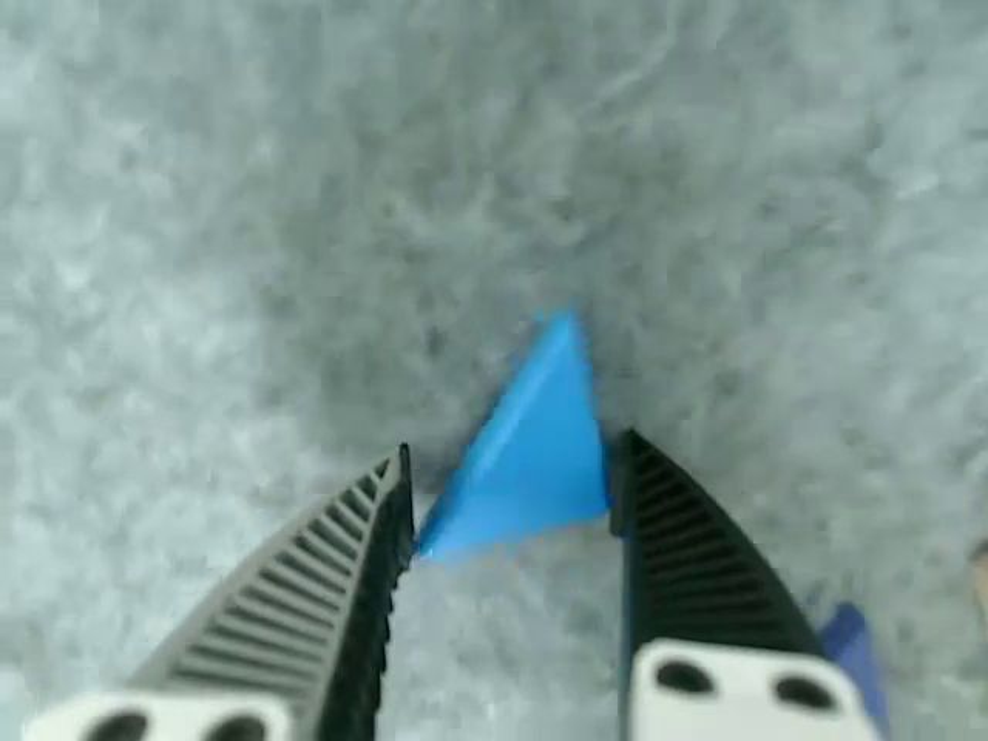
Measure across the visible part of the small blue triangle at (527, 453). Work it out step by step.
Actual span ≈ 2.5 cm
Edge pixels: (484, 425), (607, 504)
Span in pixels = sqrt((607 - 484)^2 + (504 - 425)^2) = 146 px
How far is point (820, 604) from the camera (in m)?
0.128
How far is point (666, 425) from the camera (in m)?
0.114
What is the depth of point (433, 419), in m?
0.112
